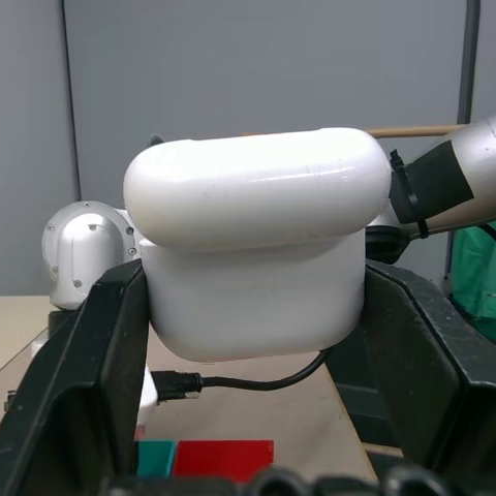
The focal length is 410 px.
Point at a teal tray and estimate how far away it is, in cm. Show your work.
Location: (156, 455)
Opposite edges: (137, 458), (174, 458)
Span in pixels = 174 - 137 = 37 px
True span ≈ 2.7 cm
Distance from the camera = focal length × true span / span in pixels = 410 × 2.7 / 37 = 29.9 cm
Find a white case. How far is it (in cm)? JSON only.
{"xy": [255, 243], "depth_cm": 8.1}
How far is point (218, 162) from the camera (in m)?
0.07
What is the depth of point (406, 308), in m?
0.07
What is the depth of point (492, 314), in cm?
94.1
